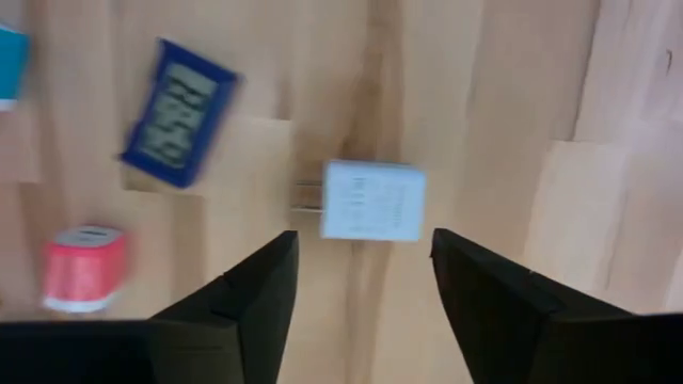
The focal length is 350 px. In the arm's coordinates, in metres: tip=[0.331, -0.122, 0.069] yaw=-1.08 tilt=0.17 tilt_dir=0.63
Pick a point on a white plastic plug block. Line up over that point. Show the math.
White plastic plug block: at (372, 201)
Where the gripper would land: (364, 203)
Error right in the image ~ 0.004 m
Error up in the image ~ 0.000 m
Image right, in the arm's axes = (cos(yaw), sin(yaw)) = (cos(-1.08), sin(-1.08)) = (0.471, -0.882)
Image up, in the arm's axes = (-sin(yaw), cos(yaw)) = (0.882, 0.471)
Move = error right * image right + error up * image up = 0.004 * (0.471, -0.882) + 0.000 * (0.882, 0.471) = (0.002, -0.004) m
Target = tip + move = (0.331, -0.122) + (0.002, -0.004) = (0.333, -0.126) m
Length of the move = sqrt(0.002**2 + (-0.004)**2) = 0.004 m
Lined up before moving (within 0.02 m)? 0.004 < 0.02, so yes
